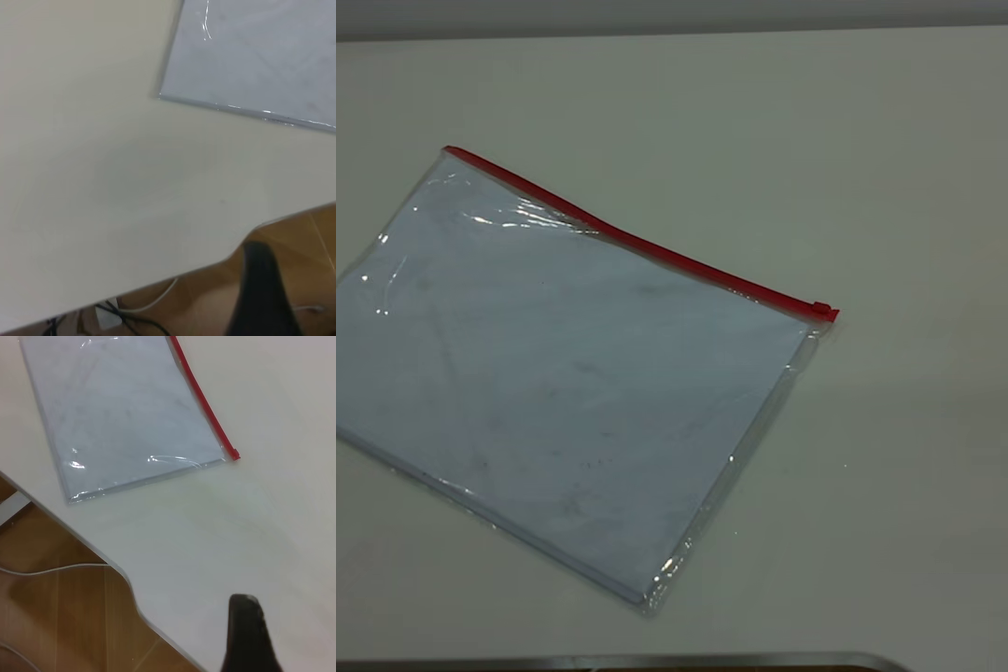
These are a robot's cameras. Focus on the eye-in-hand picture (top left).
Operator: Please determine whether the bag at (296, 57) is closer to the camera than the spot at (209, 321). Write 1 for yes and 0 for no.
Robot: 1
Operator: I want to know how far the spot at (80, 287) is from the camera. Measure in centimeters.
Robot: 45.1 cm
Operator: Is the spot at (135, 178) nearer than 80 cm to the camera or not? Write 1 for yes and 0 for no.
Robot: 1
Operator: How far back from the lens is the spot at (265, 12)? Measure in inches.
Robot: 21.1 in
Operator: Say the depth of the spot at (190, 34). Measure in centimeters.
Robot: 53.3 cm
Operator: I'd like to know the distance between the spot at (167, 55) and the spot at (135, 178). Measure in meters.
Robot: 0.161 m
